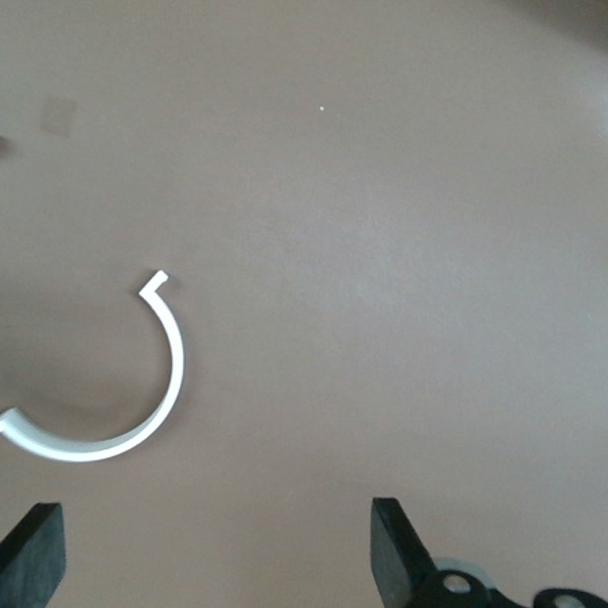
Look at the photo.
**tool tip to the white curved strip near (176, 367), distance please
Roughly is fine.**
The white curved strip near (176, 367) is 269 millimetres away.

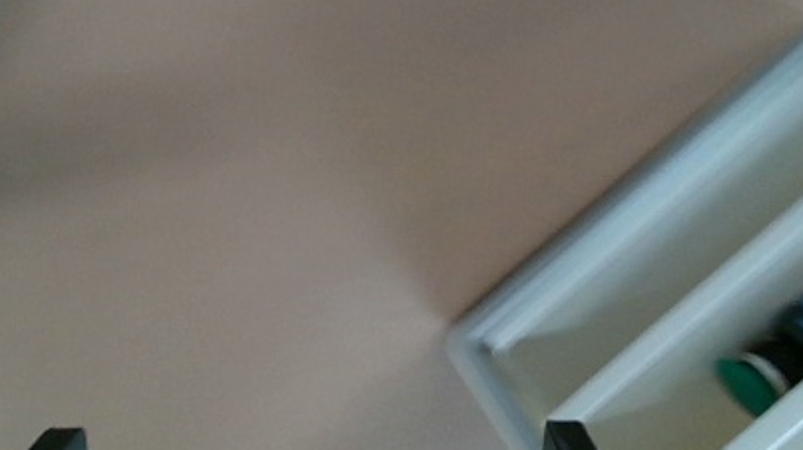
**tool tip to the button near (760, 375), distance please
Roughly is fine.**
The button near (760, 375) is 321 millimetres away.

